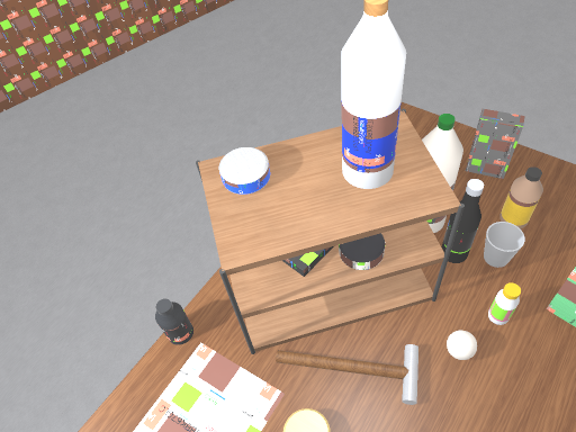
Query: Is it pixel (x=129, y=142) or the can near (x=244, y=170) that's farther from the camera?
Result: pixel (x=129, y=142)
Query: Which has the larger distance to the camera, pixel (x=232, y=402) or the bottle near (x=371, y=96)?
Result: pixel (x=232, y=402)
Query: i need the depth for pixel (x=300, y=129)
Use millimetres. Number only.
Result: 2692
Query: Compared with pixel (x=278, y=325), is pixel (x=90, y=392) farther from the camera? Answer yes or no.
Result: yes
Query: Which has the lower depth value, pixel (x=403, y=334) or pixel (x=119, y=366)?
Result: pixel (x=403, y=334)
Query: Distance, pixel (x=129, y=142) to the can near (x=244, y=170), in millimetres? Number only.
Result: 2072
